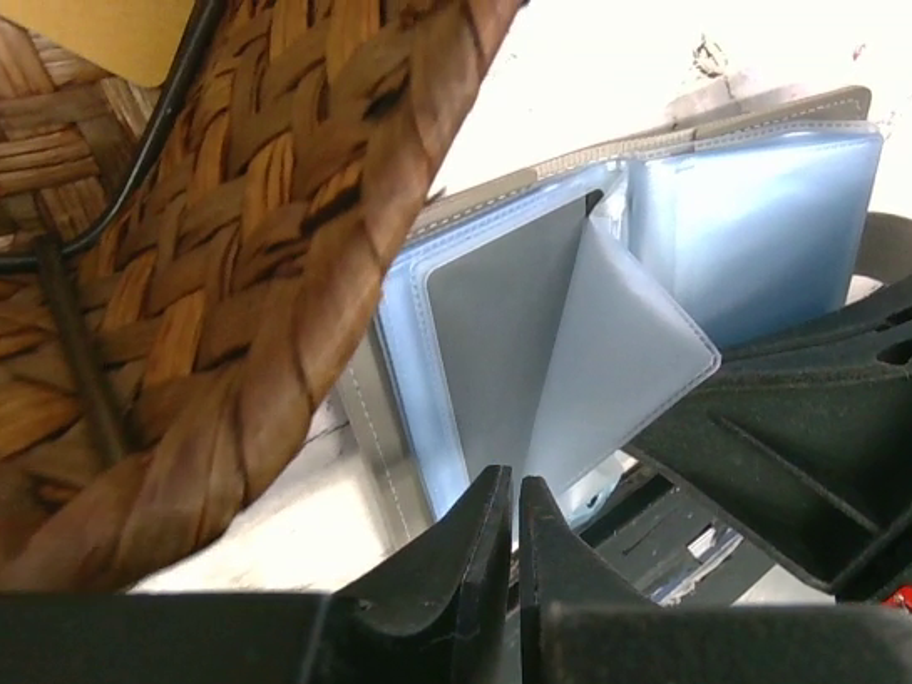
breadth of the card holder at pixel (546, 325): 5.8 cm
est. length of the card holder at pixel (546, 325): 13.0 cm
d(the card holder at pixel (546, 325), the brown woven tray at pixel (226, 293)): 10.8 cm
more distant of the card holder at pixel (546, 325) / the brown woven tray at pixel (226, 293): the card holder
